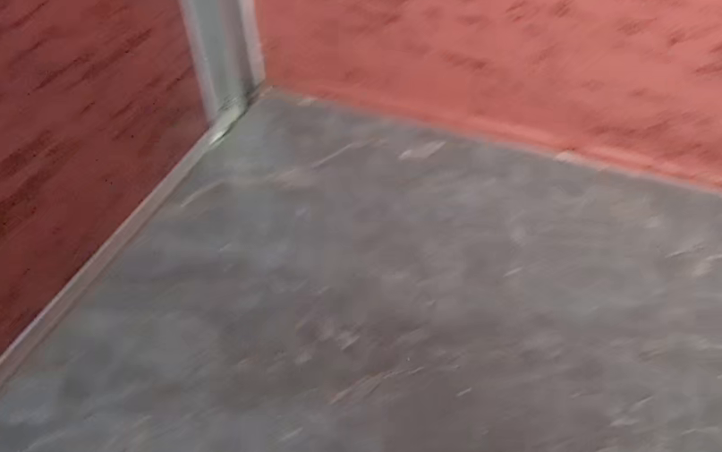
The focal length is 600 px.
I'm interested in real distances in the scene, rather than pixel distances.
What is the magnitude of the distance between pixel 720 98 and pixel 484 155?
201 millimetres

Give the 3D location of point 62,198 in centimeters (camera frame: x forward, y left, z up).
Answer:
(47.8, 18.5, 2.1)

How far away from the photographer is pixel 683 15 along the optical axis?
392 mm

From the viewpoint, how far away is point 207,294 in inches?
16.91

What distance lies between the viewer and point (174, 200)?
48.6cm

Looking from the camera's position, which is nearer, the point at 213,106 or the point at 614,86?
the point at 614,86

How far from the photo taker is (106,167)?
50.6 cm

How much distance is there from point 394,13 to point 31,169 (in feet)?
0.846

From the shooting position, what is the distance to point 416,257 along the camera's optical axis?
1.429 feet

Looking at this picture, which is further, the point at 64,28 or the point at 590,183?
the point at 590,183

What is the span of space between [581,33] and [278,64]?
27.9cm

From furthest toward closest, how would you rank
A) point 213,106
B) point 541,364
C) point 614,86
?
point 213,106 > point 614,86 > point 541,364

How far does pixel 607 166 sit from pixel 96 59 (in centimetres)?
38.1

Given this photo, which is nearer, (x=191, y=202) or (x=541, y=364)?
(x=541, y=364)

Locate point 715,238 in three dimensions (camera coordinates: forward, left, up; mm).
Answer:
(419, -271, -13)

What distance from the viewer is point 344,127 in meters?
0.533

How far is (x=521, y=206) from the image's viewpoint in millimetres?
458

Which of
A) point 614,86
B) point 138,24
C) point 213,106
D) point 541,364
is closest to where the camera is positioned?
point 541,364

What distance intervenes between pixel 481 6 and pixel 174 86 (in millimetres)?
257

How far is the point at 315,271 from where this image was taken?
434 mm

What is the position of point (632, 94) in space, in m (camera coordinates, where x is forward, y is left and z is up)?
(0.454, -0.220, 0.100)

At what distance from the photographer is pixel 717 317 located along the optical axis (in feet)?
1.233

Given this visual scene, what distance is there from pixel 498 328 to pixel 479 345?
1.7cm
